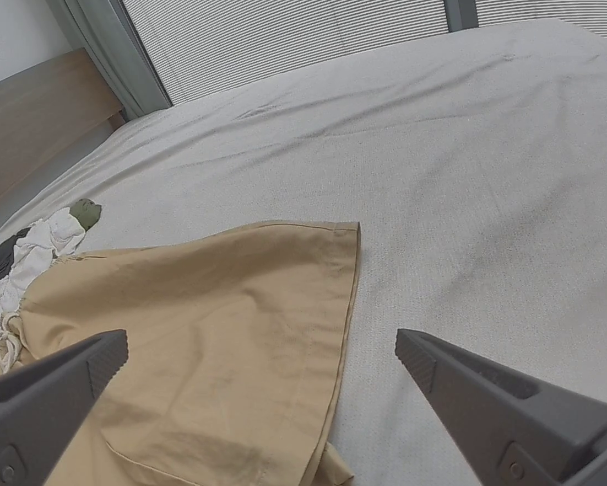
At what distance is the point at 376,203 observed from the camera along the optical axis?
0.301 metres

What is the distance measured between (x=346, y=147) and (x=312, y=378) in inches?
12.44

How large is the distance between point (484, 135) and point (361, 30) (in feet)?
2.943

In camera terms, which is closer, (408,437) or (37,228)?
(408,437)

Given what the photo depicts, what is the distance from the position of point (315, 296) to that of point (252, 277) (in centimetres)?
6.5

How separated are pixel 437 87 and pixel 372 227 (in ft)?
1.208

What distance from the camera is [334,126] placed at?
1.493 ft

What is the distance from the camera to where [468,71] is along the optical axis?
0.477m

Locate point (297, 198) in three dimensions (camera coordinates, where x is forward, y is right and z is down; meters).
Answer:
(0.349, -0.007, -0.054)

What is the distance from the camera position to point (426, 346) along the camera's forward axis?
3.44 inches

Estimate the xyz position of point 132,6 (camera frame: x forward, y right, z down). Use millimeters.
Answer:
(892, -780, -1084)

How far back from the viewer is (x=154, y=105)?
3.818ft

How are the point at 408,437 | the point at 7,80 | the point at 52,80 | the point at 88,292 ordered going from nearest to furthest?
1. the point at 408,437
2. the point at 88,292
3. the point at 7,80
4. the point at 52,80

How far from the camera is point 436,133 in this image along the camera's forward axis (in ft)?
1.176

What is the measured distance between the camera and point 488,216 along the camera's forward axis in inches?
9.52

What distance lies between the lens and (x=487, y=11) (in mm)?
728

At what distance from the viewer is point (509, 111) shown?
13.46 inches

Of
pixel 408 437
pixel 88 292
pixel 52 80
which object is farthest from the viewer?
pixel 52 80

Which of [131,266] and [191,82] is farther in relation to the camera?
[191,82]

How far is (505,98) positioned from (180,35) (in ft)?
4.208

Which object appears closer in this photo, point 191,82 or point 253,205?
point 253,205

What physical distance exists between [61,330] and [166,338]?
0.144m

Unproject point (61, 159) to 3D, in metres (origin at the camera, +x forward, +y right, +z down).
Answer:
(0.922, -1.033, -0.325)
